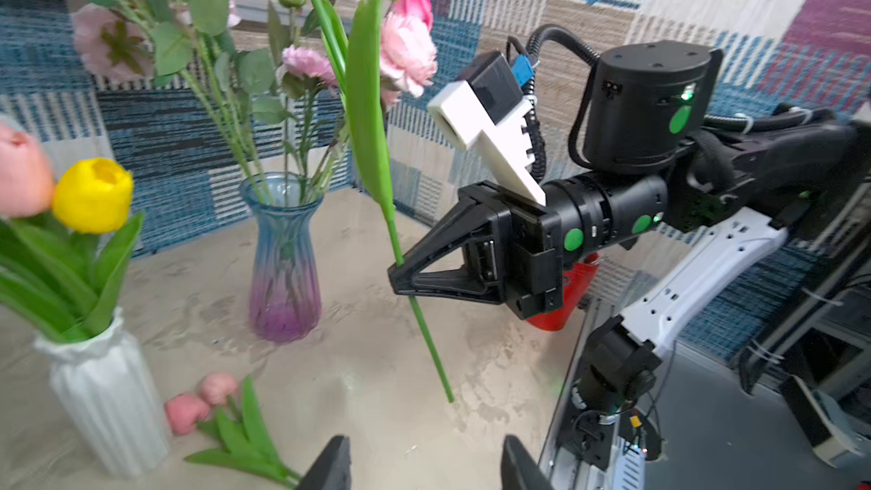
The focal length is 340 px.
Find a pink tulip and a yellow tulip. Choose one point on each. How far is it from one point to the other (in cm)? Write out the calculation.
Pink tulip: pixel (188, 410), depth ≈ 37.6 cm
Yellow tulip: pixel (94, 189), depth ≈ 18.9 cm
Offset across the image ≈ 20.9 cm
Depth offset = 37.6 − 18.9 = 18.7 cm
Straight-line distance = √(offset across the image² + depth offset²) = √(20.9² + 18.7²) = 28.0 cm
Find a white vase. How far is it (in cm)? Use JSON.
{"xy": [101, 383], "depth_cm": 27.4}
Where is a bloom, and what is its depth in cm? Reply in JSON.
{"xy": [408, 51], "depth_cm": 32.2}
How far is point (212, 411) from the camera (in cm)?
40.9
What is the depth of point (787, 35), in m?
0.495
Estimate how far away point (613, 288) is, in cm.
76.4
